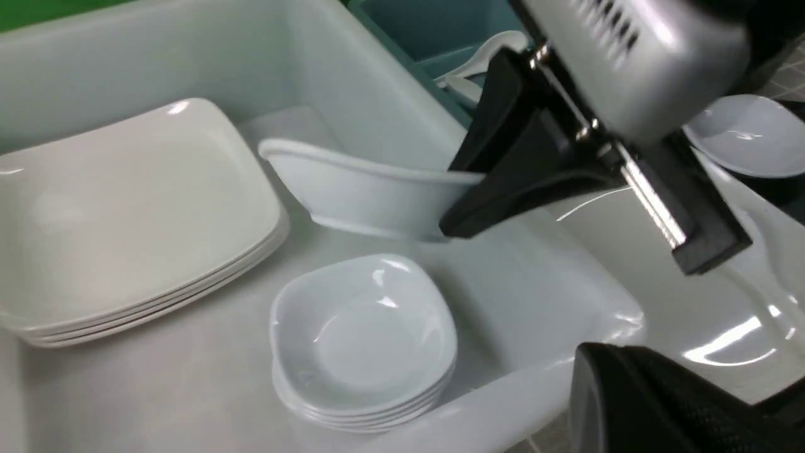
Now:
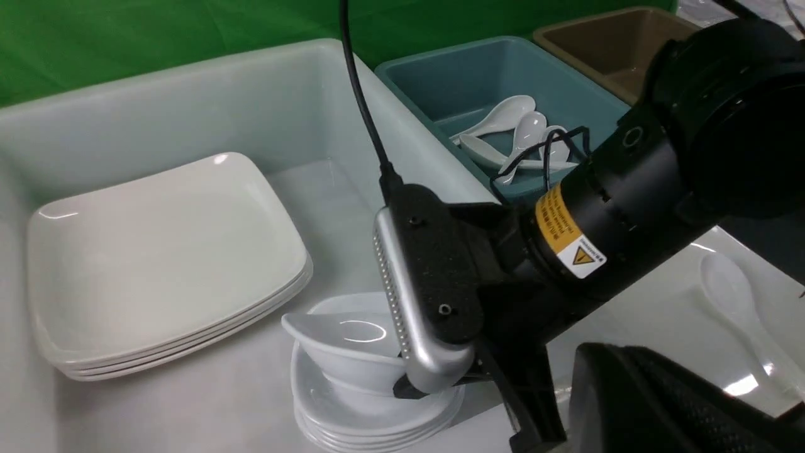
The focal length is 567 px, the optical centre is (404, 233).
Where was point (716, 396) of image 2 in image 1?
on the gripper
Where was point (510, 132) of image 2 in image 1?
hidden
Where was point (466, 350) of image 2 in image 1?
moved
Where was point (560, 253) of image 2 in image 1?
moved
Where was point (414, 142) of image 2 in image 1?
[393, 83]
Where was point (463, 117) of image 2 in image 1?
[449, 56]
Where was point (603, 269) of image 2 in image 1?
moved
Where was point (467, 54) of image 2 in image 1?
out of view
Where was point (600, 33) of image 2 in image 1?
out of view
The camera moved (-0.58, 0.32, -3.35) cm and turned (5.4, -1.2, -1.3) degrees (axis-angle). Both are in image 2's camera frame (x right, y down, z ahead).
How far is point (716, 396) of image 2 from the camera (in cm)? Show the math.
Same point in image 1: it moves with the camera, so can't triangulate
Depth ≈ 9.4 cm
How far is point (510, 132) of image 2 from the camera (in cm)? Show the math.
Same point in image 1: hidden, so can't triangulate
Depth ≈ 76.5 cm
